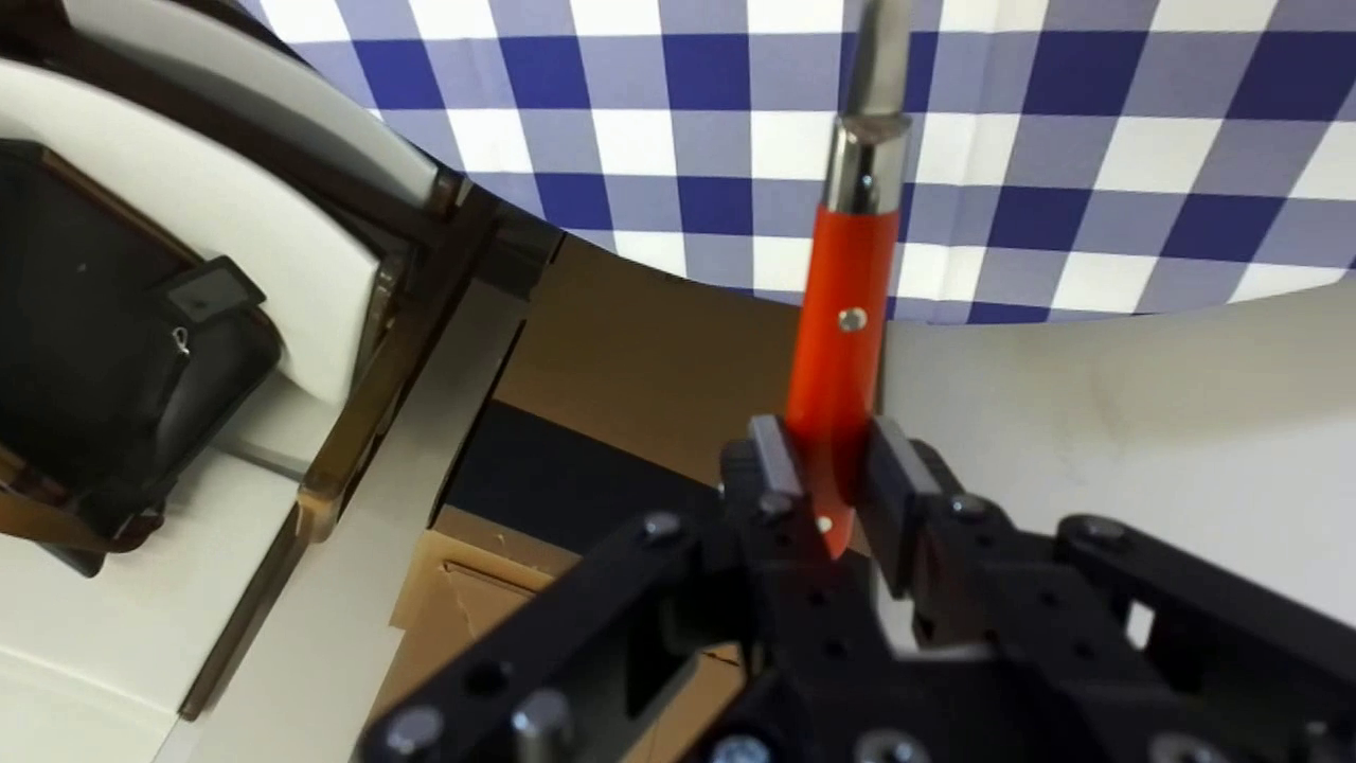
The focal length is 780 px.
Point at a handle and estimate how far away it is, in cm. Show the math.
Location: (835, 364)
Endpoints: (792, 374), (875, 386)
Size in pixels = sqrt((875 - 792)^2 + (386 - 374)^2) = 84 px
Actual size: about 1.6 cm
Distance from the camera = focal length * actual size / size in pixels = 780 * 1.6 / 84 = 14.9 cm
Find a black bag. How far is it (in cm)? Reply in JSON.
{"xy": [139, 337], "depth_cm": 86.5}
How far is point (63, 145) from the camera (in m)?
0.752
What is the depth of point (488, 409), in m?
0.911
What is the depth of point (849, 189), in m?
0.134
